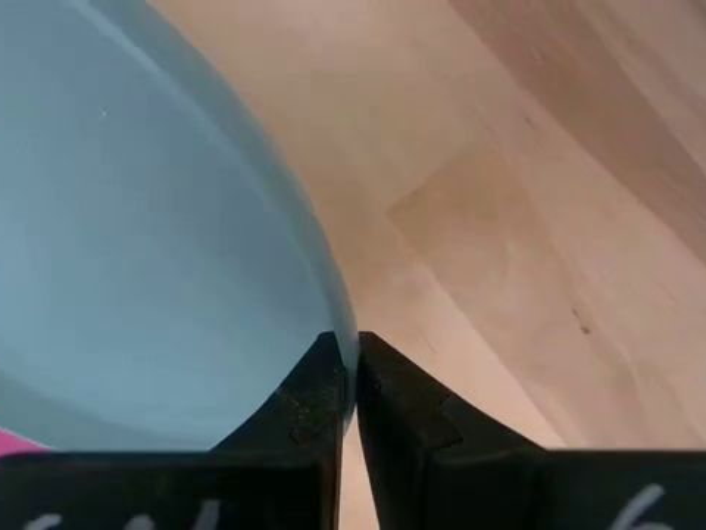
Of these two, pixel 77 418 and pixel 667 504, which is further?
pixel 77 418

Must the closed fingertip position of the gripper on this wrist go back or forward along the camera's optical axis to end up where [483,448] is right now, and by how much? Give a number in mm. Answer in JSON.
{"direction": "back", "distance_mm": 49}

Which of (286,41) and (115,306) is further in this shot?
(286,41)

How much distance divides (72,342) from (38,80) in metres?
0.091

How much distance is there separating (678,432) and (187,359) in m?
0.200

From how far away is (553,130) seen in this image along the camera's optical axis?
182 mm

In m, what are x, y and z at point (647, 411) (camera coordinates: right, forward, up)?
(0.122, 0.209, -0.061)

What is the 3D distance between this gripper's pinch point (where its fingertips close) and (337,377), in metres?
0.028

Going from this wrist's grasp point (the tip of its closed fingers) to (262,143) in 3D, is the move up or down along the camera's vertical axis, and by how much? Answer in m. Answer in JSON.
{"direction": "up", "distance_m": 0.044}

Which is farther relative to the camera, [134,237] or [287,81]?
[287,81]

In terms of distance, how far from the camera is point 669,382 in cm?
20.2

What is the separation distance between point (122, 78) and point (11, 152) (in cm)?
4.6

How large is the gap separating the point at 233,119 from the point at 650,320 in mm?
182

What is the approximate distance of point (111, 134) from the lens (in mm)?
102

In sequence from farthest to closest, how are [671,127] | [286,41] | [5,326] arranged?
[286,41] → [671,127] → [5,326]

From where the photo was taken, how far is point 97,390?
162mm

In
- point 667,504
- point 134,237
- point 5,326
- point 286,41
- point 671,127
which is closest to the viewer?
point 667,504

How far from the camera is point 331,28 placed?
189 millimetres

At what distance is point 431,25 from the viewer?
180mm

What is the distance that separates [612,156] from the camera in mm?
181

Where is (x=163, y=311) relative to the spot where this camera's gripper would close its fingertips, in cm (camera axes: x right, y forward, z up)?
(-5.5, 2.5, 0.6)

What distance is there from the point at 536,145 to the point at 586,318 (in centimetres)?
7.4

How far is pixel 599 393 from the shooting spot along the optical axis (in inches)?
8.34

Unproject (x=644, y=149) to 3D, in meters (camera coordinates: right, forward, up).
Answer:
(0.102, 0.177, 0.041)

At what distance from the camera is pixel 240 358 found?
0.436 ft

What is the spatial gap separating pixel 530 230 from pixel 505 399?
8.0 cm

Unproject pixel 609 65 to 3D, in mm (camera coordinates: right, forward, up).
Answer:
(87, 171, 68)
